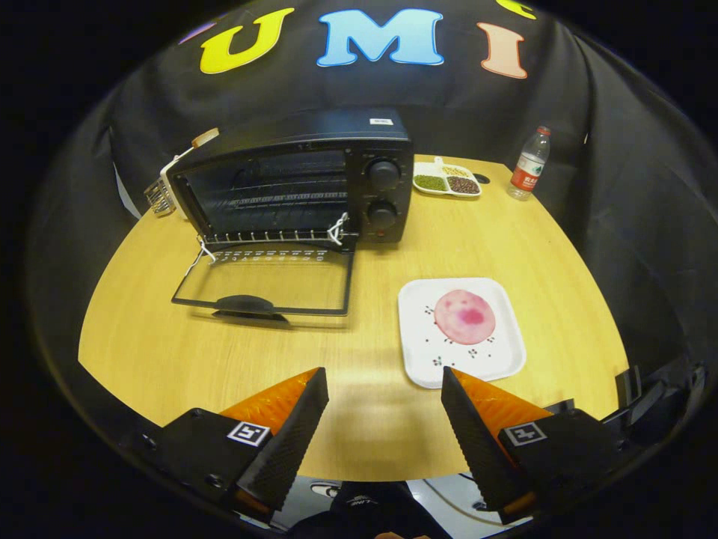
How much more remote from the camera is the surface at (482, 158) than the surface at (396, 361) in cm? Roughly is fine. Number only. 39
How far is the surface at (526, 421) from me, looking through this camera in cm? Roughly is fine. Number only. 6
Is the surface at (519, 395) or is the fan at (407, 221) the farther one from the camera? No fan in view
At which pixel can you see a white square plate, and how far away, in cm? (496, 352), 24 centimetres
